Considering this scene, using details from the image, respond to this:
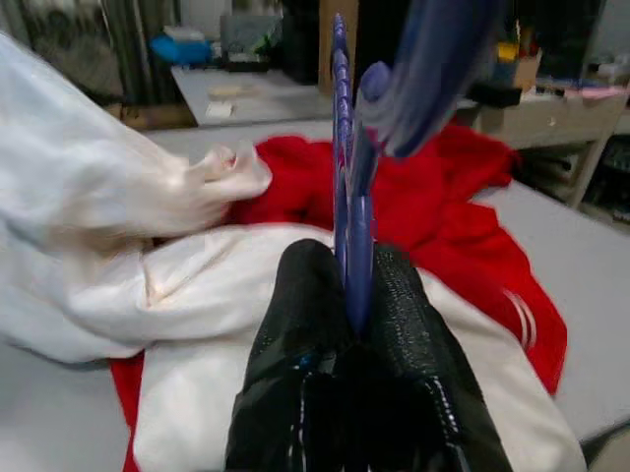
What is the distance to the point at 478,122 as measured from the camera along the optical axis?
96.7 cm

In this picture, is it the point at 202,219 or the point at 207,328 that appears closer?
the point at 207,328

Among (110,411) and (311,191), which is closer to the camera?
(110,411)

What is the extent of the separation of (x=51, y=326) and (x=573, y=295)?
1.243 ft

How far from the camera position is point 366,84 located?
2.49 inches

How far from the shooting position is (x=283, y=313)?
0.07 m

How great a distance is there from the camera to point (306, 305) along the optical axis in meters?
0.07

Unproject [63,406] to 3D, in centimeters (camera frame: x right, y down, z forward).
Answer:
(-13.5, 9.4, 21.8)

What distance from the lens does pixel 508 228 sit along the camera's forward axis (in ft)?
1.41

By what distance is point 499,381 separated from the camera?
0.22 meters

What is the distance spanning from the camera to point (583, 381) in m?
0.25

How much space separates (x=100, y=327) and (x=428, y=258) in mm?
200

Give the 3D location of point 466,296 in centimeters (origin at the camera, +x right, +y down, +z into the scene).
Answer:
(9.8, 4.0, 25.3)

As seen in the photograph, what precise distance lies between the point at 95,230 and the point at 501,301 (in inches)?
9.79

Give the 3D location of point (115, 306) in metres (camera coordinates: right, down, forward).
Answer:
(-0.102, 0.038, 0.207)

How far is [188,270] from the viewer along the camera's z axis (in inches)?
8.92

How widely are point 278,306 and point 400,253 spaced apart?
0.093 ft

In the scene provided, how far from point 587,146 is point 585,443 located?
1.25 meters

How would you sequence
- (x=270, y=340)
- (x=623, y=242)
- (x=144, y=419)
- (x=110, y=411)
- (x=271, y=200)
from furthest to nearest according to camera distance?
(x=623, y=242) → (x=271, y=200) → (x=110, y=411) → (x=144, y=419) → (x=270, y=340)

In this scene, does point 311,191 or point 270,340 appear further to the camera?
point 311,191

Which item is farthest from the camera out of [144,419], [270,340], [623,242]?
[623,242]

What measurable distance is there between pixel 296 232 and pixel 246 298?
0.06m

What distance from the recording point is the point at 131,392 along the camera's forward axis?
21.9 centimetres
